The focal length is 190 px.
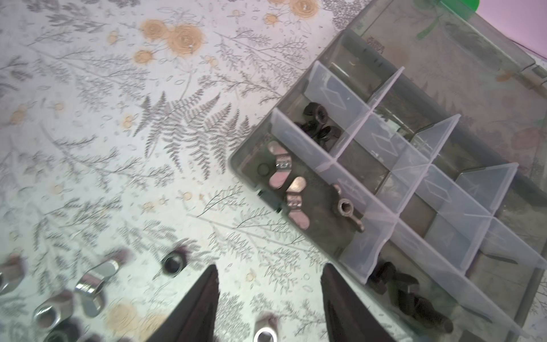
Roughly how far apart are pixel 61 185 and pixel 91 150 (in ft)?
0.15

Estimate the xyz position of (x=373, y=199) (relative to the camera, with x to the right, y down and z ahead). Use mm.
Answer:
(93, 28, 173)

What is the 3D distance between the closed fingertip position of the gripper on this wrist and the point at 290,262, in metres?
0.13

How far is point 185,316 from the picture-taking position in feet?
0.21

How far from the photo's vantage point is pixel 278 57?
258 mm

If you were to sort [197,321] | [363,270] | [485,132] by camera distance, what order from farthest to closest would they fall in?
[485,132] → [363,270] → [197,321]

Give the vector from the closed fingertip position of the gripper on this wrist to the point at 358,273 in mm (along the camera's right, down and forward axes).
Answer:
(80, 39, 77)

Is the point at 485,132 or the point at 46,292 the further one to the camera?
the point at 485,132

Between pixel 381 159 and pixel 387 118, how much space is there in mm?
57

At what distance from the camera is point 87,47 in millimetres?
237

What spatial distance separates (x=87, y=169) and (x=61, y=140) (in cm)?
4.4

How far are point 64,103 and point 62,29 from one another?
0.309ft

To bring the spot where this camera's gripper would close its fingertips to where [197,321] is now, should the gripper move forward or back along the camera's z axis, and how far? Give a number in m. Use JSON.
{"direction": "back", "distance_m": 0.025}

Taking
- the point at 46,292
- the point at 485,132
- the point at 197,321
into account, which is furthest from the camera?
the point at 485,132

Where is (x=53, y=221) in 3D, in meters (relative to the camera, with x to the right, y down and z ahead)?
(-0.227, 0.054, 0.201)

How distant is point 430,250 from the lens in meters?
0.17

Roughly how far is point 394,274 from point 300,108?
0.682 ft

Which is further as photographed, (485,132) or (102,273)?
(485,132)

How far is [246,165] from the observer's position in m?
0.23

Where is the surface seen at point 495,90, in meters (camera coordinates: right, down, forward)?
(0.327, -0.104, 0.278)

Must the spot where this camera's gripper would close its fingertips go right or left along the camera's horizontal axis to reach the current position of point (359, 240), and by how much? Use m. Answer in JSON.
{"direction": "right", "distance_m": 0.093}

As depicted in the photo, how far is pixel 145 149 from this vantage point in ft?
0.73

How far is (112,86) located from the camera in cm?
23.1

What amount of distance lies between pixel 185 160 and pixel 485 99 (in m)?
0.42

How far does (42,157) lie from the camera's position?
21.1 centimetres

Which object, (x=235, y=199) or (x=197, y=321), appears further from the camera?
(x=235, y=199)

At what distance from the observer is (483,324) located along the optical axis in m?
0.19
